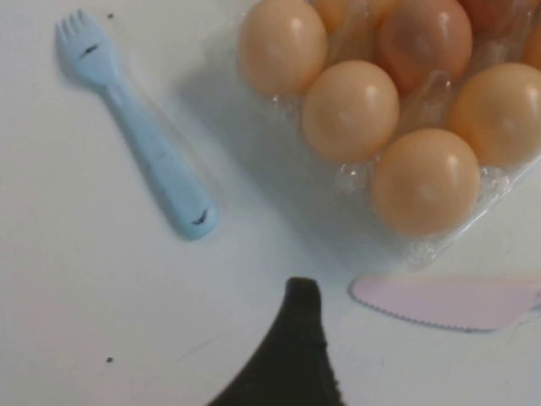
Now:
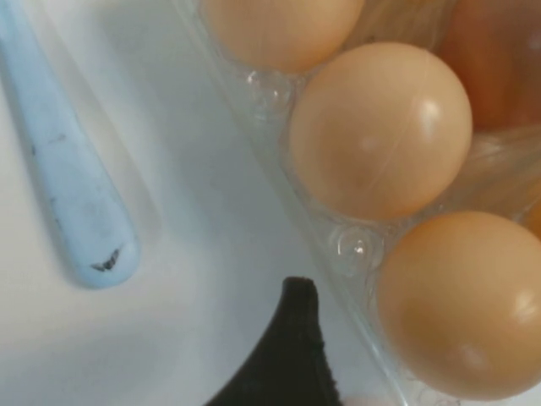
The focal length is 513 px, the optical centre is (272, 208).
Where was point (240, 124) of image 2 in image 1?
[269, 130]
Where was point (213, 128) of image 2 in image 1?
[253, 135]
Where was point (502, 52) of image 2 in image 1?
[406, 53]
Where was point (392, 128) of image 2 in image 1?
[352, 102]
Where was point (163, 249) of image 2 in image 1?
[233, 212]
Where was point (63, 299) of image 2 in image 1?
[177, 251]
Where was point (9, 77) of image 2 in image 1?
[125, 124]
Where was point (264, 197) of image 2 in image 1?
[291, 171]
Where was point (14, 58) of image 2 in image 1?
[127, 112]
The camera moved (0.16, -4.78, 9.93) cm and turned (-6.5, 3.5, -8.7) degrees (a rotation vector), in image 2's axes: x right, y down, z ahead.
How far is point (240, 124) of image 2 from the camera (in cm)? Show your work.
Match in image 1: (269, 130)
Lens distortion: small
Corrected for the turn = (269, 130) rotated by (6.5, -3.5, 8.7) degrees = (254, 67)
Disparity in y = 67 - 124 = -57 px
Pixels from centre = 67 - 208 = -141 px
Depth = (focal length * move down - pixels from centre * move ahead) / disparity = (513 * (-4.78) - (-141) * 9.93) / (-57) = (-2452.14 - (-1400.13)) / (-57) = -1052.01 / (-57) = 18.5 cm
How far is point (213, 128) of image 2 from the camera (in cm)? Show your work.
Match in image 1: (253, 135)
Lens distortion: small
Corrected for the turn = (253, 135) rotated by (6.5, -3.5, 8.7) degrees = (237, 70)
Disparity in y = 70 - 128 = -58 px
Pixels from centre = 70 - 208 = -138 px
Depth = (focal length * move down - pixels from centre * move ahead) / disparity = (513 * (-4.78) - (-138) * 9.93) / (-58) = (-2452.14 - (-1370.34)) / (-58) = -1081.8 / (-58) = 18.7 cm
